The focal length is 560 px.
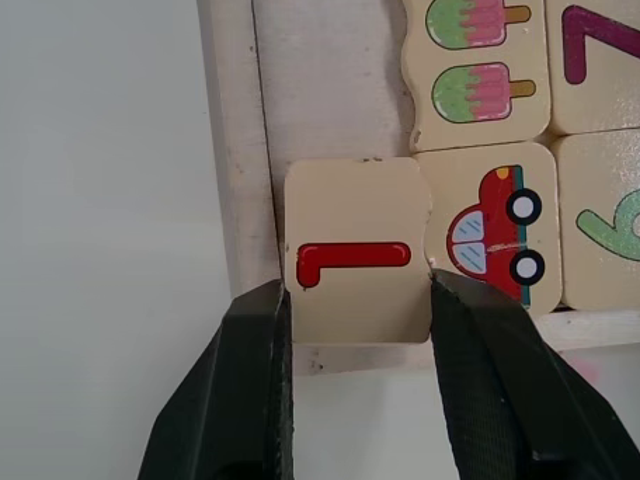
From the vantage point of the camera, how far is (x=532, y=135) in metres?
0.108

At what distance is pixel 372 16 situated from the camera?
0.107m

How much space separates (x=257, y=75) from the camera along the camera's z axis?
108 millimetres

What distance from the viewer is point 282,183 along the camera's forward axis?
0.362 ft

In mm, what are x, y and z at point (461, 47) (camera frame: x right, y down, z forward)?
(27, -37, 106)

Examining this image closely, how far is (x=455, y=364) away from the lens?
8.6 centimetres

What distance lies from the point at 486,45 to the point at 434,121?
17 millimetres

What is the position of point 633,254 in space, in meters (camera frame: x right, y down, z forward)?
(0.063, 0.003, 0.112)

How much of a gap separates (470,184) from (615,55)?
0.123 feet

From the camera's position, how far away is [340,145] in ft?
0.359

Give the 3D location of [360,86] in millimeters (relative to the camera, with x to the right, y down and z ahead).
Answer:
(8, -30, 108)

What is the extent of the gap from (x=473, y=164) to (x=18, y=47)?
0.306ft

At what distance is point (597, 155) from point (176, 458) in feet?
0.311

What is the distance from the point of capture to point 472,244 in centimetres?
11.0

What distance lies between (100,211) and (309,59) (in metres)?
0.052

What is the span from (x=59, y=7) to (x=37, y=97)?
1.8 cm

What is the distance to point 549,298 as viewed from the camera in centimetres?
11.2

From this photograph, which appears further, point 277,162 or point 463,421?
point 277,162

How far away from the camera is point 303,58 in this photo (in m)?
0.108

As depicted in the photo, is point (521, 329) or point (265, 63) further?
point (265, 63)

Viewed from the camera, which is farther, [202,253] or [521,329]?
[202,253]
